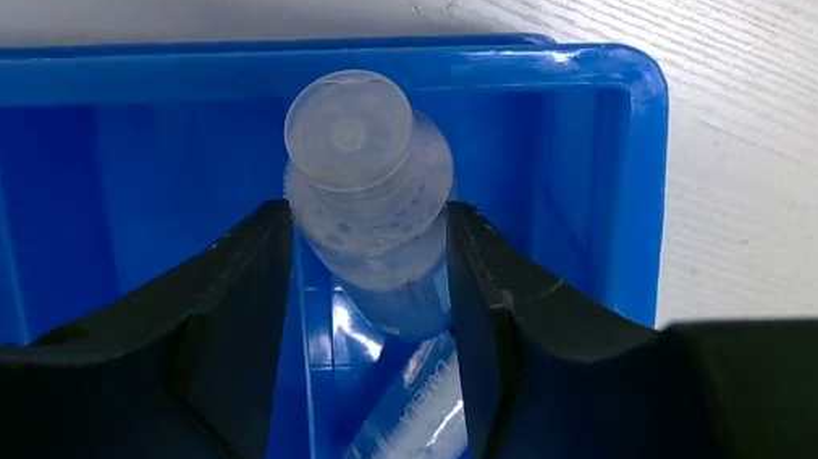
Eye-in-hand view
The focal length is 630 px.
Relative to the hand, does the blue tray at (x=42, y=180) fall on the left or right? Left
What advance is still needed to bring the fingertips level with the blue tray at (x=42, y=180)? 3.3 centimetres
